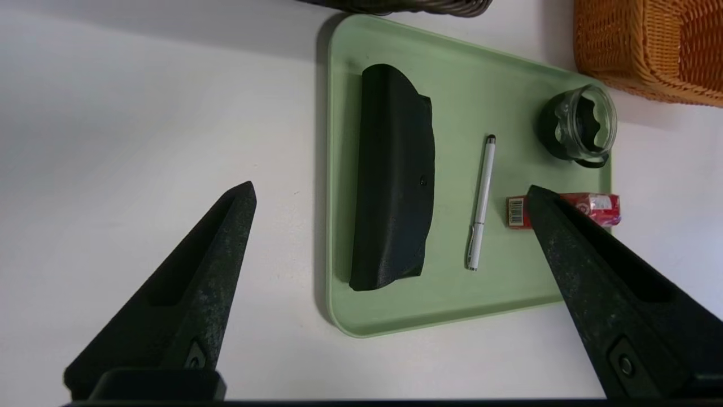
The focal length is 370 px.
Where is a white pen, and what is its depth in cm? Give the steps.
Position in the image: (483, 198)
Endpoints: (471, 270), (492, 134)
Size in pixels = √((492 − 471)² + (270 − 134)²) = 138 px
Real size ≈ 13.8 cm
Depth = focal length × real size ÷ size in pixels = 370 × 13.8 ÷ 138 = 37.0 cm
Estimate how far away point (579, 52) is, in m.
0.438
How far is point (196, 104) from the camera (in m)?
0.255
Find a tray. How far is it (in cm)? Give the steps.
Position in the image: (490, 88)
Endpoints: (467, 318), (470, 44)
Size in pixels = √((470 − 467)² + (318 − 44)²) = 274 px
Real size ≈ 27.2 cm
Depth = focal length × real size ÷ size in pixels = 370 × 27.2 ÷ 274 = 36.7 cm
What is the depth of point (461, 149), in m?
0.360
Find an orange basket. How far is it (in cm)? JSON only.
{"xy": [621, 55], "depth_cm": 38.0}
